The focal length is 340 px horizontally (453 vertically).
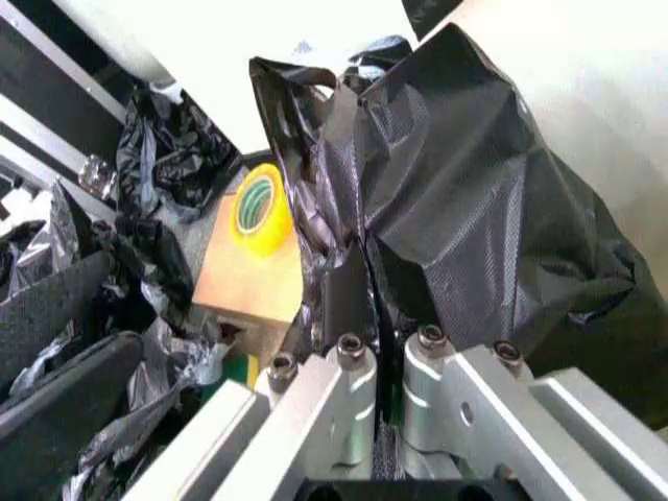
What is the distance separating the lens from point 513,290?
13.8 centimetres

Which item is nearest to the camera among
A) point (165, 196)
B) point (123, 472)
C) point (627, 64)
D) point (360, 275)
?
point (360, 275)

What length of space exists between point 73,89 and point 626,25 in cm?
107.1

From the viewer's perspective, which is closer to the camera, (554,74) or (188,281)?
(554,74)

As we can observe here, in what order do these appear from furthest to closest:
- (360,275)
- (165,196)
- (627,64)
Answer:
(165,196), (627,64), (360,275)

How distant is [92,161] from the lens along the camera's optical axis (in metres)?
0.88

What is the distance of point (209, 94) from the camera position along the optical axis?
60.8 cm

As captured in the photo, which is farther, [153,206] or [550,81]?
[153,206]

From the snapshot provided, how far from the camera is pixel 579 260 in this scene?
0.481 feet

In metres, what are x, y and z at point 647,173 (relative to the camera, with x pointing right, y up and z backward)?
(0.354, 0.066, -0.372)

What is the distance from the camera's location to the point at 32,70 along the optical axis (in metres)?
0.78

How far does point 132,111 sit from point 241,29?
624 millimetres

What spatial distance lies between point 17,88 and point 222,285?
2.039 feet

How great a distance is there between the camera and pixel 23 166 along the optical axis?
2.554ft

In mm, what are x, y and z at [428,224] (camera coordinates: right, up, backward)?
(42, 9, -145)

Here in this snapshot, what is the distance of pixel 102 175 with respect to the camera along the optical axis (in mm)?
904

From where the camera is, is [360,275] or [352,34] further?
[352,34]

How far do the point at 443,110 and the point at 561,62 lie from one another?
0.34 meters

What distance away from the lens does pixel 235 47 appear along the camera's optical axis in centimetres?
50.6

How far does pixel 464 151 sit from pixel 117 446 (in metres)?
0.59

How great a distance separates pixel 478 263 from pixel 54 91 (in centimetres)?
102.7

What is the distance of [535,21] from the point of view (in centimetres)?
35.9

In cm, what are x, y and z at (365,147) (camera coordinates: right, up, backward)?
(1.6, 3.5, -15.2)
